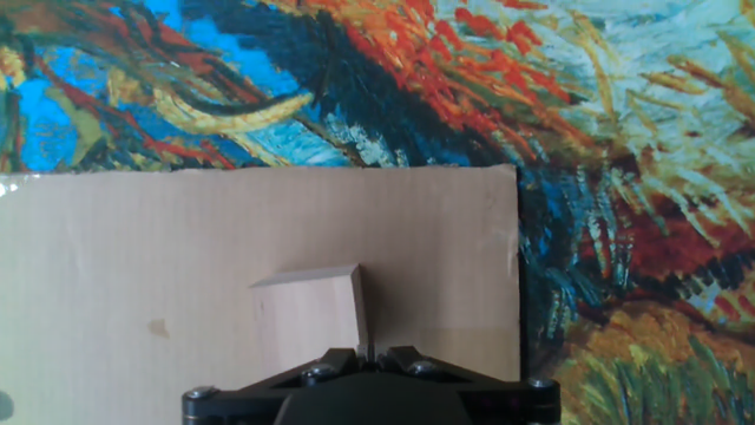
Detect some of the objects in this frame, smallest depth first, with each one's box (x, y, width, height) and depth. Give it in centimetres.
1. wooden block: [252, 266, 116, 109], 29.5 cm
2. cardboard sheet: [0, 166, 519, 259], 35.6 cm

